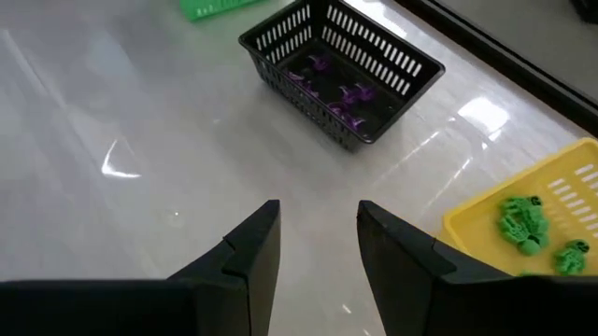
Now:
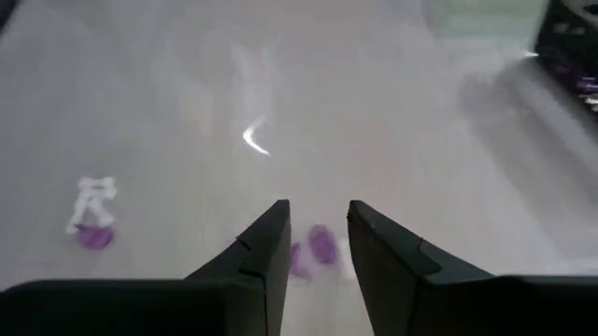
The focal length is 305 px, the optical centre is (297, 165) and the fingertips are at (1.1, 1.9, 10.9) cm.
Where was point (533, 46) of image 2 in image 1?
[260, 74]
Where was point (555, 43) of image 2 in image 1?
[273, 66]
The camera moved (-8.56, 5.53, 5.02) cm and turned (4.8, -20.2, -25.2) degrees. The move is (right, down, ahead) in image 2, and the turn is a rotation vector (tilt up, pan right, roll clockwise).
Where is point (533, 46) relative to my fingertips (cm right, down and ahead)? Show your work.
In image 1: (260, 74)
Lens distortion: small
Without the rotation = (260, 74) rotated by (-4.8, 20.2, 25.2) degrees = (403, 114)
Parallax in x = 403 - 533 = -130 px
Pixels from centre = 403 - 297 = 106 px
Depth = (focal length * move right - pixels from centre * move ahead) / parallax = (305 * (-8.56) - 106 * 5.02) / (-130) = (-2610.8 - 532.12) / (-130) = -3142.92 / (-130) = 24.2 cm
Right of the camera ≈ 19.1 cm
Down from the camera ≈ -9.6 cm
From the fingertips = (right, down, depth) - fingertips = (19.1, -9.6, 24.2) - (1.1, 1.9, 10.9) = (18.0, -11.5, 13.3) cm
Between the fingers? no
